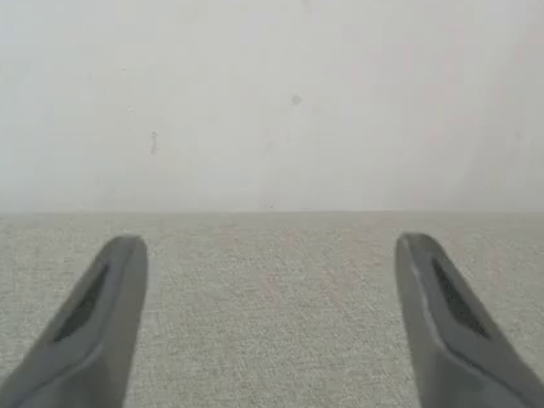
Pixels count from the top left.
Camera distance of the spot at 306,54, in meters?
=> Roughly 0.55 meters from the viewpoint.
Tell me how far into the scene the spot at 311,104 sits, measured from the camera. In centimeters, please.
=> It's 58 centimeters away.
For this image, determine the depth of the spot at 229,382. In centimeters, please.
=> The depth is 28 centimeters.
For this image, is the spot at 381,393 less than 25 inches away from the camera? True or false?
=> True
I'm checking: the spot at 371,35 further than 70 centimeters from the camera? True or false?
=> False
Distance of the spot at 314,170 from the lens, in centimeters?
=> Close to 61 centimeters.
